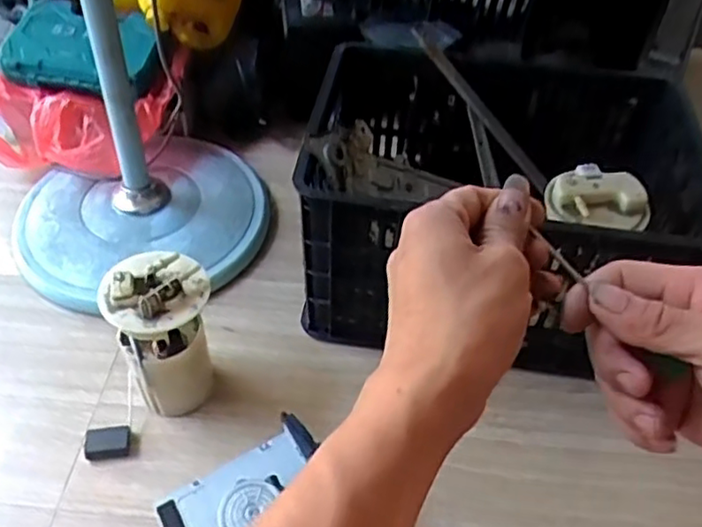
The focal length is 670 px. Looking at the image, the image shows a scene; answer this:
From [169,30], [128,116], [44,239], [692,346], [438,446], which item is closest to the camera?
[438,446]

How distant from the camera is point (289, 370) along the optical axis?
3.019 feet

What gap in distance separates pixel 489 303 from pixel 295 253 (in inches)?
29.76

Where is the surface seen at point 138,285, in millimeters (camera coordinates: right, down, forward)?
(-234, 24, 736)

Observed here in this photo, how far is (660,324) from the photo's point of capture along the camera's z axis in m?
0.310

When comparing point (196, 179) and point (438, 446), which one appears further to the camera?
point (196, 179)

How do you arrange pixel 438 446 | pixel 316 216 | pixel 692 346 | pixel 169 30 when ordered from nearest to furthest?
pixel 438 446, pixel 692 346, pixel 316 216, pixel 169 30

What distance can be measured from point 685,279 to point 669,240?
417 millimetres

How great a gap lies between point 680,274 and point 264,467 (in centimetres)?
47.7

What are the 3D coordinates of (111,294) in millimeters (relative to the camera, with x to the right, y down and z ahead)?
(-257, 33, 719)

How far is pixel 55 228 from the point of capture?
1004 millimetres

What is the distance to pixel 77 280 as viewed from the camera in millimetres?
954

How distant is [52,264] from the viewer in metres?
0.967

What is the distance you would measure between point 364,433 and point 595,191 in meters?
0.606

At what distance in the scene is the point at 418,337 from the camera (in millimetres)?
291

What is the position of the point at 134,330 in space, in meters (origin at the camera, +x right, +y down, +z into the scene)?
(-0.230, 0.071, 0.713)

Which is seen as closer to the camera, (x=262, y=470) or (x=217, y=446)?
(x=262, y=470)

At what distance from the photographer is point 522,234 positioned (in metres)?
0.342

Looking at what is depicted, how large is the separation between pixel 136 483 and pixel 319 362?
0.906 ft

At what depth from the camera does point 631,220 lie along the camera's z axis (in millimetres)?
763

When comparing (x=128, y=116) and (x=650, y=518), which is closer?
(x=650, y=518)

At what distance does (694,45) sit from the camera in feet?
4.059

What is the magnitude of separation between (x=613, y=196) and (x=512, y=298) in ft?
1.762
